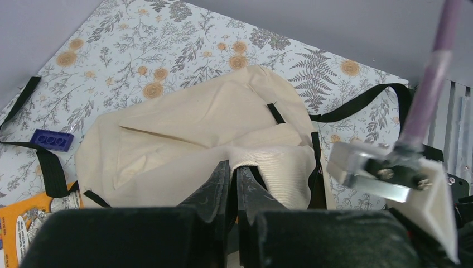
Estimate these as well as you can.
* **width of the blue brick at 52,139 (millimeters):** 32
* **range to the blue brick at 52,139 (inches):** 16.4
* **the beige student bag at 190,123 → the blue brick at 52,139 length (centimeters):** 24.8
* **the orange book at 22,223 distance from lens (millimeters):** 350
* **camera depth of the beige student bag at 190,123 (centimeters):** 40.5
